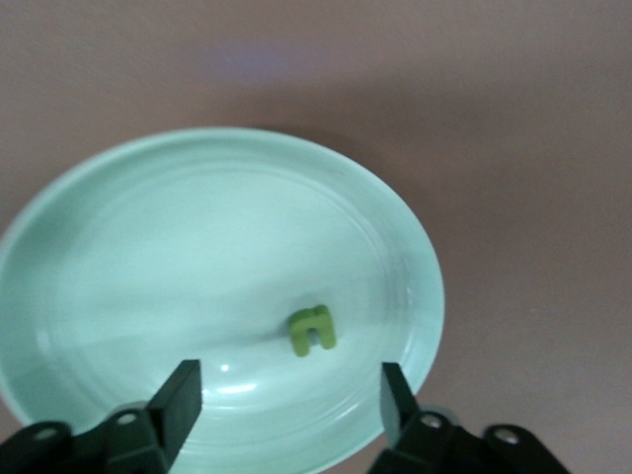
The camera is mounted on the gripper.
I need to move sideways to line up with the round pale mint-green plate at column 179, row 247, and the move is 51 mm to the left.
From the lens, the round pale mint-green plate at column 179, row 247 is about 171 mm away.
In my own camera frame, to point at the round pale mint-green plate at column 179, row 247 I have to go up.
